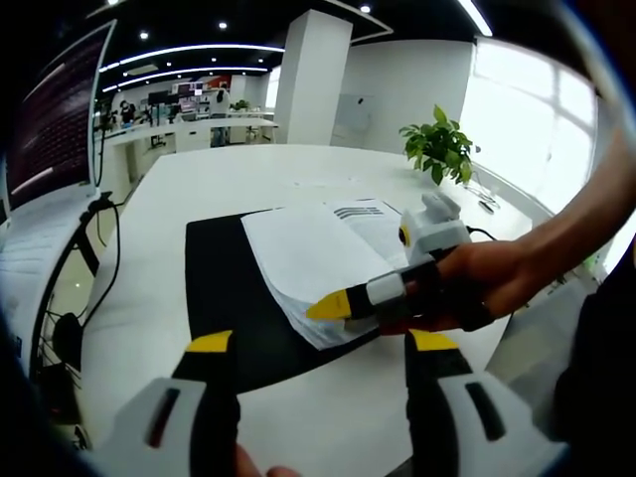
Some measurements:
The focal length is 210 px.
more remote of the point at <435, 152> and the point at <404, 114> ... The point at <404, 114>.
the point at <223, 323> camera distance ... 21 cm.
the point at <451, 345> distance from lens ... 8 cm.
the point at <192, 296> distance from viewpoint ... 23 cm.
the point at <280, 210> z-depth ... 43 cm.
